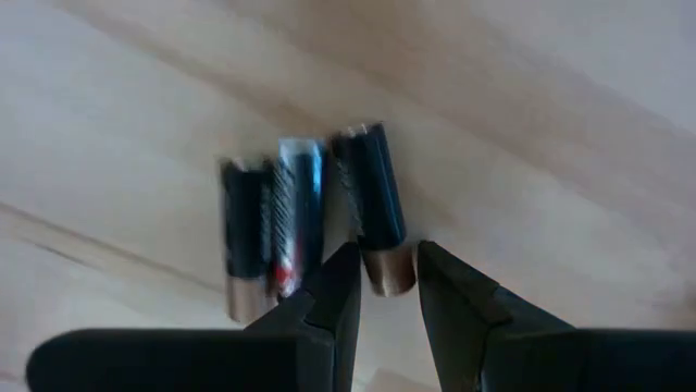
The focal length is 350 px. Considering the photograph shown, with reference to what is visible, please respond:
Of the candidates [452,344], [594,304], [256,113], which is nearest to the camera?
[452,344]

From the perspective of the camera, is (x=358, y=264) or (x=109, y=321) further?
(x=109, y=321)

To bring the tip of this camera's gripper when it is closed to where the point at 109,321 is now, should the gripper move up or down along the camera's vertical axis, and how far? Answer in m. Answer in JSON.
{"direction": "down", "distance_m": 0.024}

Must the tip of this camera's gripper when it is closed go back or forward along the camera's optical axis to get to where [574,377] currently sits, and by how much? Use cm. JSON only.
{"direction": "back", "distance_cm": 7.0}

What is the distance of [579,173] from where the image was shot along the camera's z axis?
4.12 inches

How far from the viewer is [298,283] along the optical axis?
0.335ft

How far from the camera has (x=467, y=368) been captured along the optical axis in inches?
2.72

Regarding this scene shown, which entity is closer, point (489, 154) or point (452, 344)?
point (452, 344)

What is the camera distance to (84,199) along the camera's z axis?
0.11 m

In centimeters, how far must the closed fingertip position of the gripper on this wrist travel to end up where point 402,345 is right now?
3.9

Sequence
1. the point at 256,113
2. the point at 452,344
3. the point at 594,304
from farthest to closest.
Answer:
the point at 594,304 → the point at 256,113 → the point at 452,344

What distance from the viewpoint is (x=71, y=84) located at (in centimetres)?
9.5

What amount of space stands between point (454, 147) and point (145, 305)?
114 millimetres

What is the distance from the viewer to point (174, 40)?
0.09 m

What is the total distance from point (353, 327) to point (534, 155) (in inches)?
2.79

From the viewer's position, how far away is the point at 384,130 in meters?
0.10

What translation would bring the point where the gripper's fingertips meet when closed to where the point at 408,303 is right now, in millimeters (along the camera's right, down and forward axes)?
(8, 17, 11)

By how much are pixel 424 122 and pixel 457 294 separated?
4.9 centimetres

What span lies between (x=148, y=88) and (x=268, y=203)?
0.04 m

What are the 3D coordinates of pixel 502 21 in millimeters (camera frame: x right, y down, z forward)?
(39, -46, 90)

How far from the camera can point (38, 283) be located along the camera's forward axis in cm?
11.6

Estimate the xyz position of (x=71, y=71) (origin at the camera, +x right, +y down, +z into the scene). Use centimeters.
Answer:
(-7.6, -3.5, 9.4)

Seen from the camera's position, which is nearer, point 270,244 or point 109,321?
point 270,244

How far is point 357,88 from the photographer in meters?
0.10

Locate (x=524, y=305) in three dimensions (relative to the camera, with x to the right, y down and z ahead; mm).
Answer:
(32, 20, 66)

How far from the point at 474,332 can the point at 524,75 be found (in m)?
0.07

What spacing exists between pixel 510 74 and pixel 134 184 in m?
0.11
